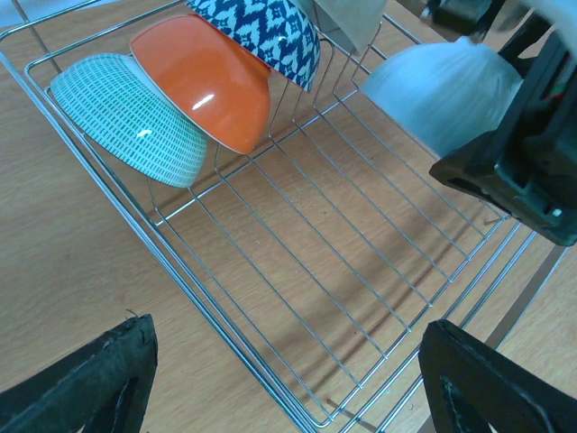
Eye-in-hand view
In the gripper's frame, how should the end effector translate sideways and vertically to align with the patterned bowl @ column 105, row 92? It's 107 mm to the left and 47 mm up.
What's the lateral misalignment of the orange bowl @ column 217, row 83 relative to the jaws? It comes to 46 mm to the left.
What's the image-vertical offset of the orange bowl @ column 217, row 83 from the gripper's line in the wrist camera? Target offset 49 mm up.
